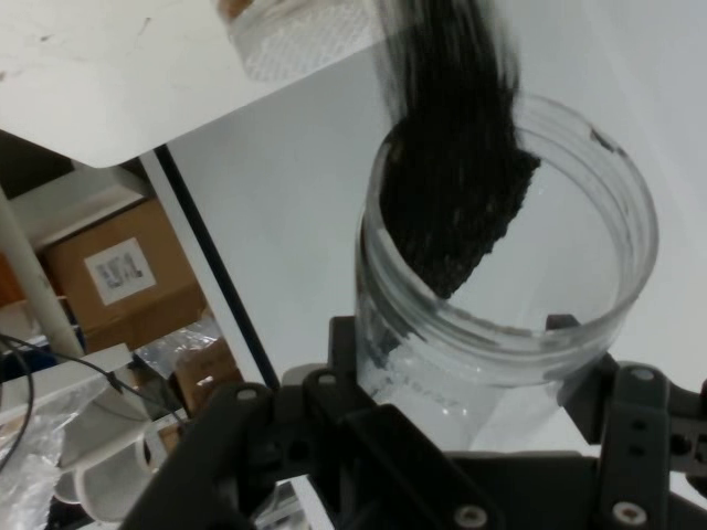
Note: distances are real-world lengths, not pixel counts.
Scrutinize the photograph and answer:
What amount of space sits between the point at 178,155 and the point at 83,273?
12.64 inches

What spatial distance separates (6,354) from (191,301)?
37.4 centimetres

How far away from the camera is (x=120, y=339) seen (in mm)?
1214

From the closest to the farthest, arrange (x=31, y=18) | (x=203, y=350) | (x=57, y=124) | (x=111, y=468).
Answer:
(x=31, y=18), (x=57, y=124), (x=203, y=350), (x=111, y=468)

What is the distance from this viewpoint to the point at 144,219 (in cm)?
121.4

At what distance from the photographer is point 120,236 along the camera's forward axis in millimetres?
1217

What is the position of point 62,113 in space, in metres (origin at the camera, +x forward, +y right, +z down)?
(0.546, -0.236, -0.123)

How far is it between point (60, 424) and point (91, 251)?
0.48m

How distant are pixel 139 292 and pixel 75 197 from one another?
8.35 inches

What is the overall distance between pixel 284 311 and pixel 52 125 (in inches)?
21.61

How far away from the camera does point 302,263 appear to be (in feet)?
3.43

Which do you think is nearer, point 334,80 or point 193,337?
point 334,80

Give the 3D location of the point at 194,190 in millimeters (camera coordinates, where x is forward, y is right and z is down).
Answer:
(1076, -256, -119)

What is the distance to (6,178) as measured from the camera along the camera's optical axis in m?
1.20

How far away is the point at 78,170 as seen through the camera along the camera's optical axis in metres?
1.09

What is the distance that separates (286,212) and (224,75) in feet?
1.41

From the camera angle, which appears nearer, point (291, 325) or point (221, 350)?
point (291, 325)

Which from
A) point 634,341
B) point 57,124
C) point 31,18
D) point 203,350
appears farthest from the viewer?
point 203,350

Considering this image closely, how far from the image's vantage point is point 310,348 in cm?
104.7

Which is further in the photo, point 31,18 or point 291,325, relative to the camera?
point 291,325

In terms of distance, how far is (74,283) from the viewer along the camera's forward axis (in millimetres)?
1225

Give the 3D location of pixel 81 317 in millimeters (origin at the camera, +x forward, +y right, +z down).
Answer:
(1222, -495, 97)

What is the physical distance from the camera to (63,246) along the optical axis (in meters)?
1.23
